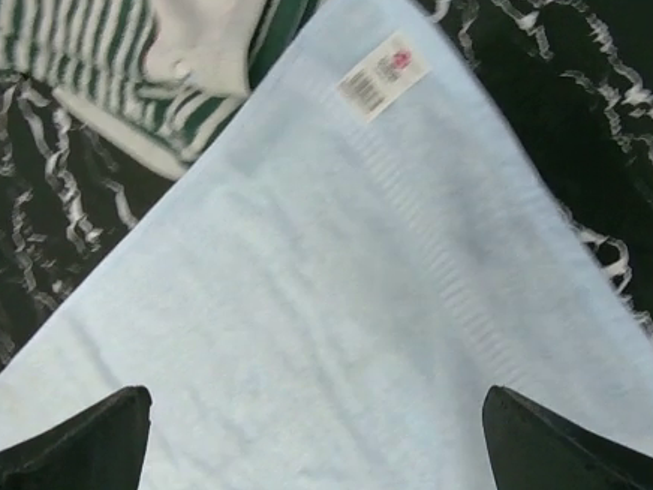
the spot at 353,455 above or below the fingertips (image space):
below
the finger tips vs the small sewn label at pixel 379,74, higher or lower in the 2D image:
lower
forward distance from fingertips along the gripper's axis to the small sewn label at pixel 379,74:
25.2 cm
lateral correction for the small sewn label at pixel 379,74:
right
